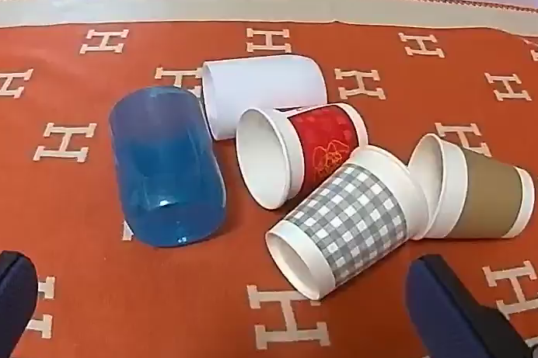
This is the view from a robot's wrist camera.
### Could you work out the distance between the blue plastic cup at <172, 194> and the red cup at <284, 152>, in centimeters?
About 7.6 cm apart.

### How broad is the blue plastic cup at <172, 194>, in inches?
Just about 2.7 in.

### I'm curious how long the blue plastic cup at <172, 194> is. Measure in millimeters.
I'd say 116 mm.

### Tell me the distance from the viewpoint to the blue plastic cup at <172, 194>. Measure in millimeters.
That's 297 mm.

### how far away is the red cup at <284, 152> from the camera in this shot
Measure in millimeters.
Maybe 306 mm.

